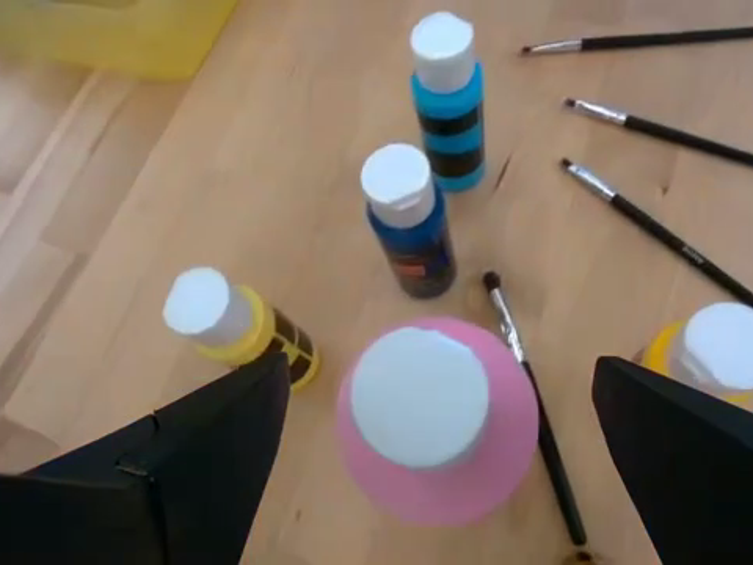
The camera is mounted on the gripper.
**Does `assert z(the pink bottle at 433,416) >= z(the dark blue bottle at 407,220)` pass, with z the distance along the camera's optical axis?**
No.

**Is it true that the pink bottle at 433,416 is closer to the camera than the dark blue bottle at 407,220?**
Yes.

